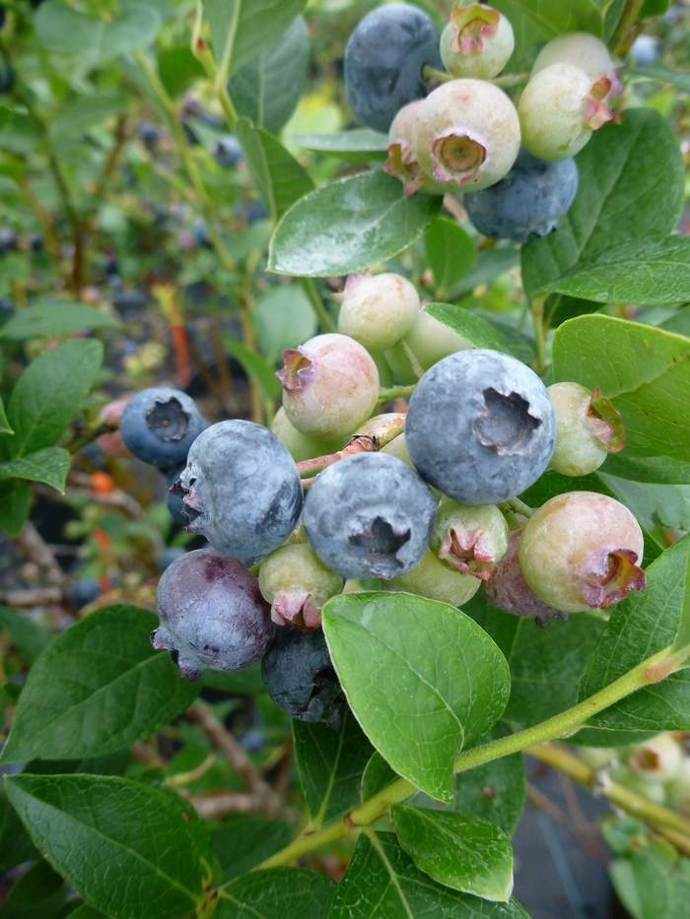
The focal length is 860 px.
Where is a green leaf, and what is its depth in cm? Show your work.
Location: (415, 680)
Opposite edges: (358, 593), (450, 800)
Apparent size = √((450 - 358)² + (800 - 593)²) = 227 px
Actual size ≈ 2.4 cm
Distance from the camera = focal length · actual size / apparent size = 860 · 2.4 / 227 = 9.1 cm
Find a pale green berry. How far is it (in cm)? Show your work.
Location: (436, 582)
Opposite edges: (383, 581), (478, 588)
Apparent size = √((478 - 383)² + (588 - 581)²) = 95 px
Actual size ≈ 1.1 cm
Distance from the camera = focal length · actual size / apparent size = 860 · 1.1 / 95 = 10.0 cm
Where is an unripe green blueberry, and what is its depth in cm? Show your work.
Location: (582, 552)
Opposite edges: (519, 549), (642, 554)
Apparent size = √((642 - 519)² + (554 - 549)²) = 123 px
Actual size ≈ 1.3 cm
Distance from the camera = focal length · actual size / apparent size = 860 · 1.3 / 123 = 9.1 cm
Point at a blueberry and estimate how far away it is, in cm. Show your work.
Location: (480, 427)
Opposite edges: (462, 351), (498, 502)
Apparent size = √((498 - 462)² + (502 - 351)²) = 155 px
Actual size ≈ 1.6 cm
Distance from the camera = focal length · actual size / apparent size = 860 · 1.6 / 155 = 8.9 cm
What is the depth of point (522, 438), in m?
0.090
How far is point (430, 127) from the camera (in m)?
0.111
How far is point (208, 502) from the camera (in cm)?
9.5
